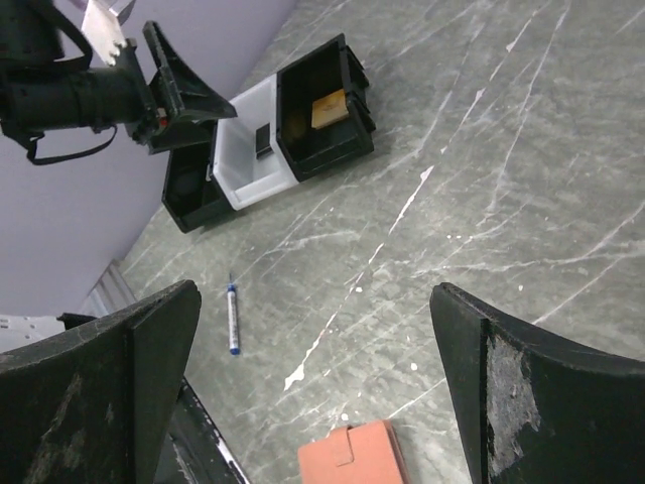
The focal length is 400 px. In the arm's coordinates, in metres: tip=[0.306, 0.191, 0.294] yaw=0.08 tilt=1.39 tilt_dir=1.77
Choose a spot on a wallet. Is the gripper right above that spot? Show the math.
Wallet: at (361, 454)
Going straight down, the gripper lands at: (492, 376)
Gap right in the image ≈ -0.126 m
Gap up in the image ≈ -0.065 m
Image right, in the arm's axes = (cos(yaw), sin(yaw)) = (cos(0.08), sin(0.08)) = (0.997, 0.080)
Image up, in the arm's axes = (-sin(yaw), cos(yaw)) = (-0.080, 0.997)
Move = gap right × image right + gap up × image up = -0.126 × (0.997, 0.080) + (-0.065) × (-0.080, 0.997) = (-0.120, -0.075) m
Goal = tip + move = (0.306, 0.191) + (-0.120, -0.075) = (0.186, 0.116) m
Length of the move = √((-0.120)² + (-0.075)²) = 0.142 m
Lined up (within 0.02 m)? 0.142 ≥ 0.02, so no
